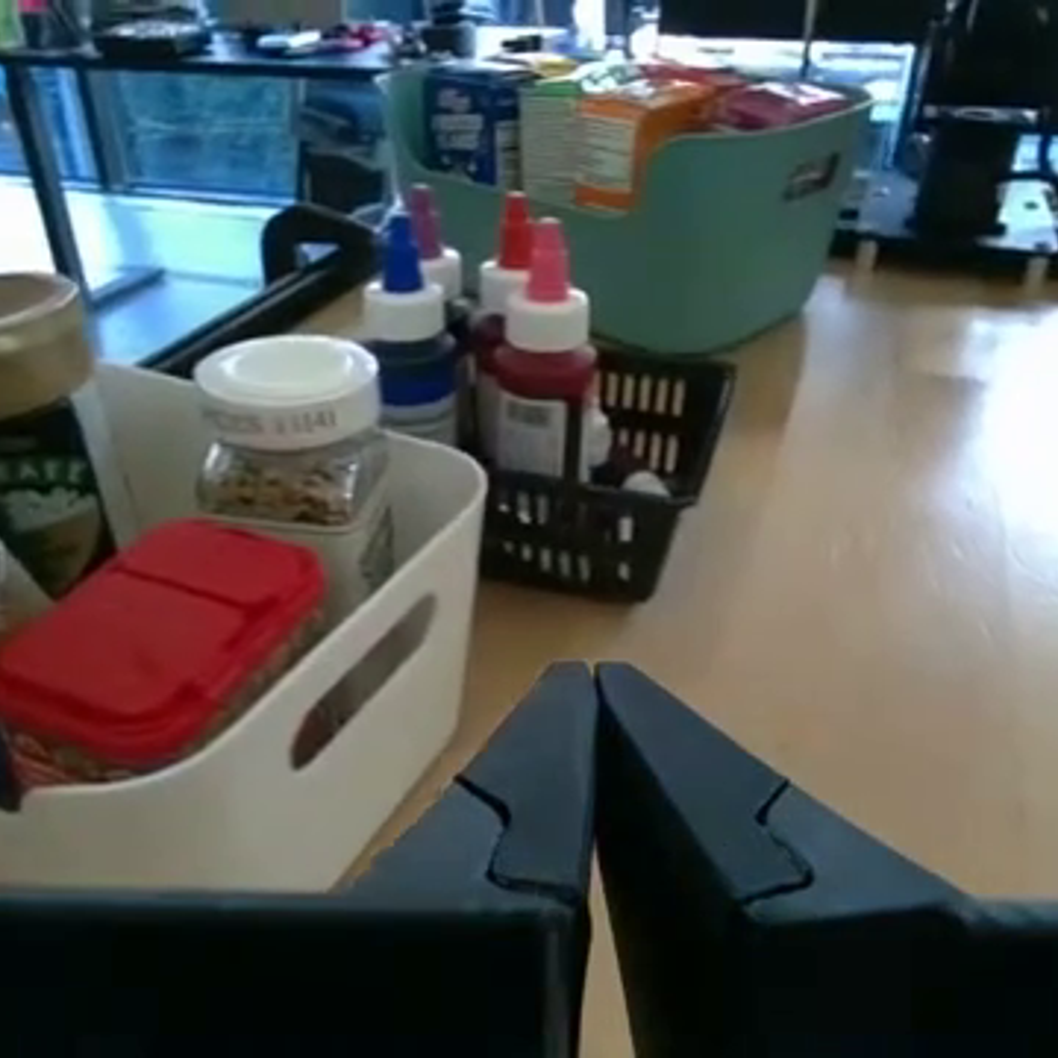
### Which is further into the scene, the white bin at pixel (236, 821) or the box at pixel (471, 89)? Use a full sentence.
Between the white bin at pixel (236, 821) and the box at pixel (471, 89), the one lying at greater depth is the box.

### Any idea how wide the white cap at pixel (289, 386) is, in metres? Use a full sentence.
The real width of the white cap at pixel (289, 386) is roughly 0.041 metres.

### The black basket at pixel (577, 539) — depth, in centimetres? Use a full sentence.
From the viewpoint of this photo, the black basket at pixel (577, 539) is 32.7 centimetres away.

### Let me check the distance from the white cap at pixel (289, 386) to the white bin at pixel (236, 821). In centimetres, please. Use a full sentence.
The distance of the white cap at pixel (289, 386) from the white bin at pixel (236, 821) is about 9.9 centimetres.

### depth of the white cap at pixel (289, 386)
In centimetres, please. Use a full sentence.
The camera sees the white cap at pixel (289, 386) at a depth of 22.5 centimetres.

